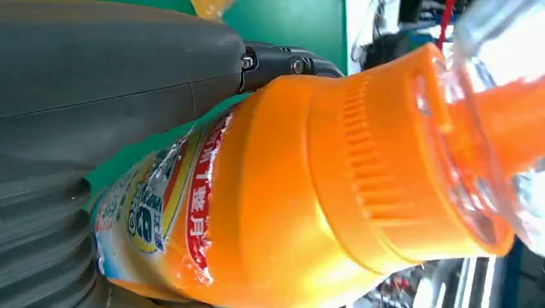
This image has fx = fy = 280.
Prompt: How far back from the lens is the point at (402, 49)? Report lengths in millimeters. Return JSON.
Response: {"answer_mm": 936}

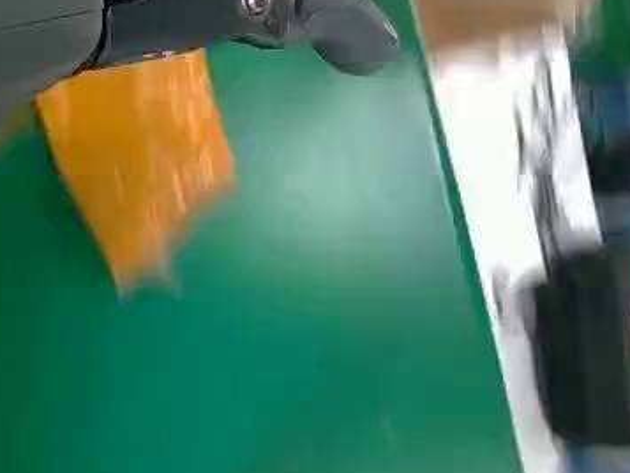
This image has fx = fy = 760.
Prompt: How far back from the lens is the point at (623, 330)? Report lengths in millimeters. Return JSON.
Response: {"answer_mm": 986}

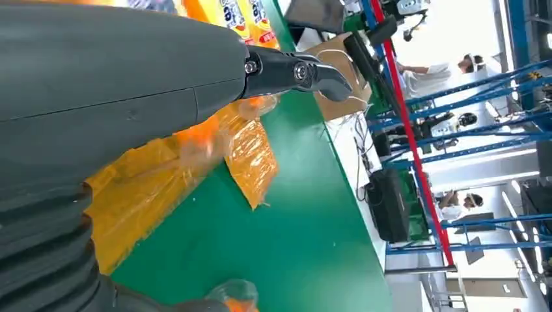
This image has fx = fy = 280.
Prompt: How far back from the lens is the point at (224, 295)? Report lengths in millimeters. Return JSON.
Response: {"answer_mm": 361}

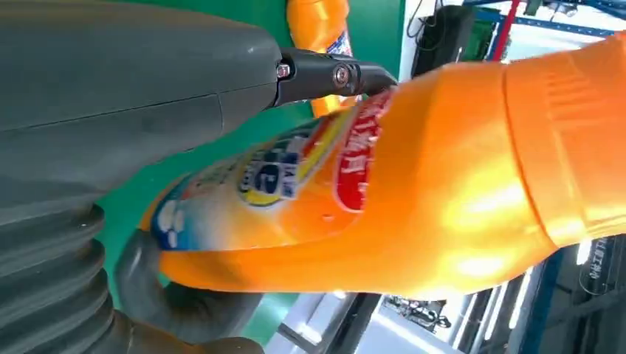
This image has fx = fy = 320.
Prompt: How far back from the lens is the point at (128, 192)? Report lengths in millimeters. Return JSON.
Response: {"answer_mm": 319}

